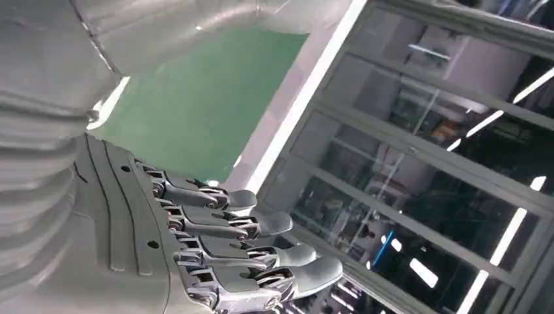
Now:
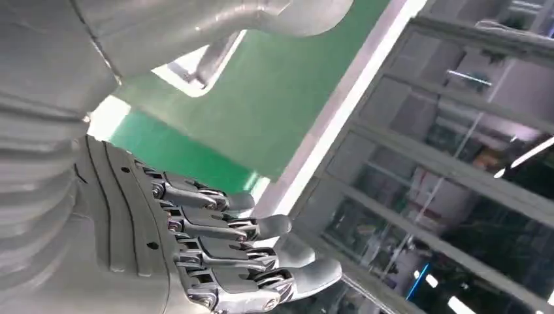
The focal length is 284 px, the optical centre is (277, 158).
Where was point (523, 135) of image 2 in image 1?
[477, 107]
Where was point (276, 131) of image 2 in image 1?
[218, 132]
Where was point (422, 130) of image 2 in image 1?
[386, 104]
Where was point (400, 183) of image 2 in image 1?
[365, 158]
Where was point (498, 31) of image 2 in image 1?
[454, 9]
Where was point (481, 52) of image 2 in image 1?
[440, 28]
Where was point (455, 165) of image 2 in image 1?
[414, 142]
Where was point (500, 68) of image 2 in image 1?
[457, 42]
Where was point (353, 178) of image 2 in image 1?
[320, 154]
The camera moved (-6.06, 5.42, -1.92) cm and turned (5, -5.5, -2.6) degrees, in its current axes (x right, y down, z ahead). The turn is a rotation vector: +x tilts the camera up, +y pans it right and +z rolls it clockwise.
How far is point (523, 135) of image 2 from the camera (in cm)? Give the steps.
In image 1: (477, 107)
Lens distortion: small
With the camera's turn undone = (477, 107) rotated by (-5, 5.5, 2.6) degrees = (520, 140)
Disparity in y = 140 - 135 = 5 px, too small to triangulate
Estimated depth: about 219.4 cm
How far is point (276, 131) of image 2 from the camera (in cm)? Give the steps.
In image 1: (218, 132)
Lens distortion: small
With the camera's turn undone = (218, 132) rotated by (-5, 5.5, 2.6) degrees = (247, 155)
Disparity in x = 247 - 276 = -29 px
Pixels from centre = 247 - 277 = -30 px
Depth = (focal length * move right - pixels from centre * move ahead) / disparity = (284 * (-6.06) - (-30) * (-1.92)) / (-29) = (-1721.04 - 57.6) / (-29) = -1778.64 / (-29) = 61.3 cm
